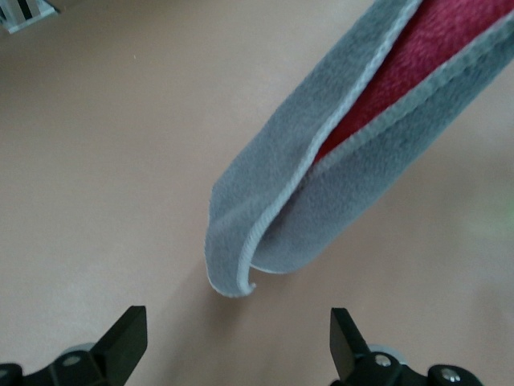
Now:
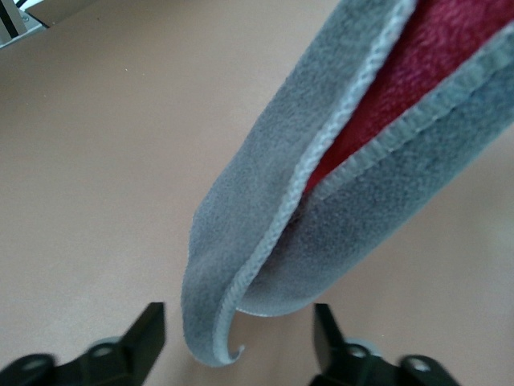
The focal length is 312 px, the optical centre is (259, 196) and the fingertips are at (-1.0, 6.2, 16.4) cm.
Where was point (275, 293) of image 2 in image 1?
[282, 247]
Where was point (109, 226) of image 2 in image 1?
[120, 201]
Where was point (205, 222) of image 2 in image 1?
[225, 191]
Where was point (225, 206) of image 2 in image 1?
[245, 177]
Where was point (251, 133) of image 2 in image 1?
[271, 119]
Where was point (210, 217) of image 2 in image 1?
[231, 187]
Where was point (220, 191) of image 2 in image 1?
[241, 166]
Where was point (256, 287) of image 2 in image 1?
[268, 241]
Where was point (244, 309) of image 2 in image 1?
[254, 263]
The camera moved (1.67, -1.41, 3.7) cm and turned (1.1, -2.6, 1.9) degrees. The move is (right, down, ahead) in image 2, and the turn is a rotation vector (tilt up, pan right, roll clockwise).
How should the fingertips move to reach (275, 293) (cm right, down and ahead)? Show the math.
Match in image 1: (282, 247)
Lens distortion: small
With the camera's turn undone = (282, 247) rotated by (-1.1, 2.6, -1.9) degrees = (298, 252)
Parallax in y = 252 − 293 = -41 px
Pixels from centre = 252 − 196 = 56 px
Depth = (focal length × move down − pixels from centre × move ahead) ÷ parallax = (312 × (-1.41) − 56 × 3.7) ÷ (-41) = (-439.92 − 207.2) ÷ (-41) = -647.12 ÷ (-41) = 15.8 cm
Right of the camera = (x − centre x) × depth ÷ focal length = (275 − 259) × 15.8 ÷ 312 = 0.8 cm
Down from the camera = (y − centre y) × depth ÷ focal length = (293 − 196) × 15.8 ÷ 312 = 4.9 cm
From the fingertips = (right, down, depth) − fingertips = (0.8, 4.9, 15.8) − (-1.0, 6.2, 16.4) = (1.8, -1.3, -0.6) cm
Between the fingers? maybe
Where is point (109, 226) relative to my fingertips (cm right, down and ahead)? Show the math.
Match in image 1: (120, 201)
Lens distortion: small
With the camera's turn undone = (120, 201) rotated by (-1.1, 2.6, -1.9) degrees = (137, 211)
Parallax in x = 137 − 109 = 28 px
Pixels from centre = 137 − 259 = -122 px
Depth = (focal length × move right − pixels from centre × move ahead) ÷ parallax = (312 × 1.67 − (-122) × 3.7) ÷ 28 = (521.04 − (-451.4)) ÷ 28 = 972.44 ÷ 28 = 34.7 cm
Right of the camera = (x − centre x) × depth ÷ focal length = (109 − 259) × 34.7 ÷ 312 = -16.7 cm
Down from the camera = (y − centre y) × depth ÷ focal length = (226 − 196) × 34.7 ÷ 312 = 3.3 cm
From the fingertips = (right, down, depth) − fingertips = (-16.7, 3.3, 34.7) − (-1.0, 6.2, 16.4) = (-15.7, -2.9, 18.3) cm
Between the fingers? no
